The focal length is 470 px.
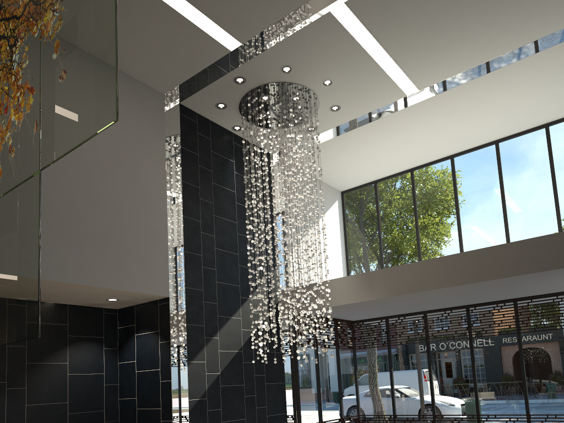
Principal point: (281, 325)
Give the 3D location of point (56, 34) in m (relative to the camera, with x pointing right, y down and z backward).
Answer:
(-0.75, -0.97, -1.59)

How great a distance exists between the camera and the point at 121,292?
251 inches

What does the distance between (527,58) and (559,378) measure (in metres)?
5.19

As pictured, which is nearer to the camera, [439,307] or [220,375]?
[220,375]

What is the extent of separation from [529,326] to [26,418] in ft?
27.3

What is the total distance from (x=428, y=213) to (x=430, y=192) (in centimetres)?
46

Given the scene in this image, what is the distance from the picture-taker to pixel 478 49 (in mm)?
6624

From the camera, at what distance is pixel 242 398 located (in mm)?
7819

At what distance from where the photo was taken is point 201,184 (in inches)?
302

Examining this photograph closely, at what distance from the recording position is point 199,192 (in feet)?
25.0

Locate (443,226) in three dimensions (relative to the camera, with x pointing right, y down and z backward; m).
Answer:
(3.34, -2.04, -9.80)

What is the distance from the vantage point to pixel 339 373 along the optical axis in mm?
10227

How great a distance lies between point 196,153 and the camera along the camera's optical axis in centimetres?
766

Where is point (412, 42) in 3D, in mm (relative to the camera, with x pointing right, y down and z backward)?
(1757, -3823, -6406)

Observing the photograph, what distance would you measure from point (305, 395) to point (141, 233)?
14.5 feet

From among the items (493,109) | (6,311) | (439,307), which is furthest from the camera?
(439,307)

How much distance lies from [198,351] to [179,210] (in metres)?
2.15

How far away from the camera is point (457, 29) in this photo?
622 cm

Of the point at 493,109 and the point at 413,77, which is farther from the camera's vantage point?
the point at 493,109

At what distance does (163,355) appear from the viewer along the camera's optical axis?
6.87 m

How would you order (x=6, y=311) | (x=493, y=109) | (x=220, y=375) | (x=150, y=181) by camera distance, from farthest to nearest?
(x=493, y=109)
(x=220, y=375)
(x=150, y=181)
(x=6, y=311)

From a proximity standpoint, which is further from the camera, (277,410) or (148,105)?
(277,410)

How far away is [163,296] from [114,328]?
1.30 metres
